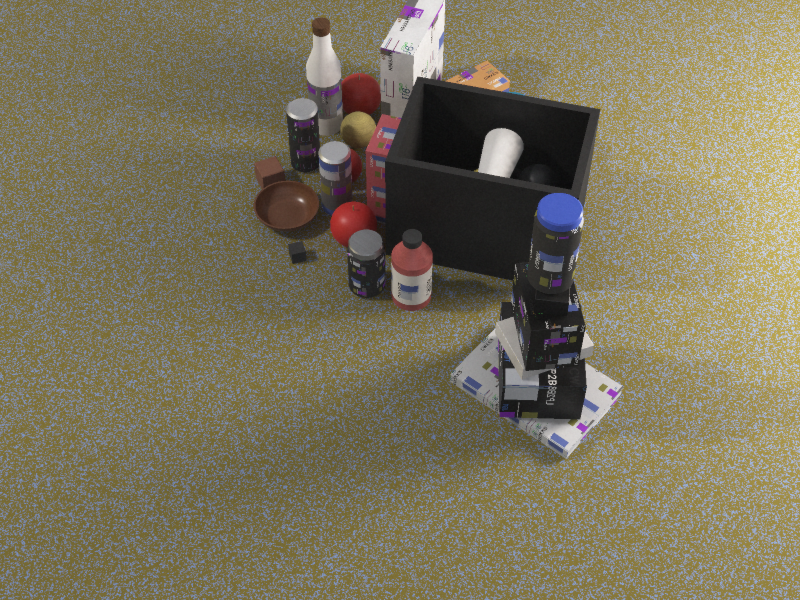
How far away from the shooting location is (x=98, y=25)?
2.506 m

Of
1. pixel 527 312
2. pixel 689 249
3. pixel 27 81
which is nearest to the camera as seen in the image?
pixel 527 312

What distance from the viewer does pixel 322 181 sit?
213.8 cm

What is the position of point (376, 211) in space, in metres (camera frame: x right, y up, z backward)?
(-0.040, 0.149, -2.164)

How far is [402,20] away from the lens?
7.257 feet

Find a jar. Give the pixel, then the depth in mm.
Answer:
(555, 243), 1669 mm

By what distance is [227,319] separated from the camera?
80.88 inches

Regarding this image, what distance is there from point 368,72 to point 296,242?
0.461 meters

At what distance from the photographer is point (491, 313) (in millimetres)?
2064

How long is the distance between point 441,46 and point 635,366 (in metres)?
0.706

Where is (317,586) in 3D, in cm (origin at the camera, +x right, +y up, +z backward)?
(-11.3, -39.3, -176.5)

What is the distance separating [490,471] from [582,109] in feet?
1.960

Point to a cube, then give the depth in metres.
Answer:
[269,171], 2.204 metres

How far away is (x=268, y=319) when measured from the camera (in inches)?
80.89

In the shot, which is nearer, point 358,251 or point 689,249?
point 358,251

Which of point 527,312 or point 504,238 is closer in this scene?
point 527,312

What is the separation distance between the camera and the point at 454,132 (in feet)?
7.038

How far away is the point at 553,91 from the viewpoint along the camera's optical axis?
7.848ft

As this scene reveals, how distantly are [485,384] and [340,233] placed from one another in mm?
362
